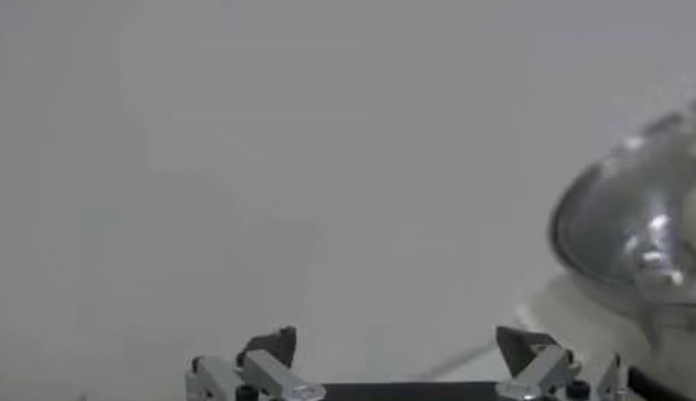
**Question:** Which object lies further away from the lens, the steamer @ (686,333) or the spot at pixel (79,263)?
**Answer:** spot at pixel (79,263)

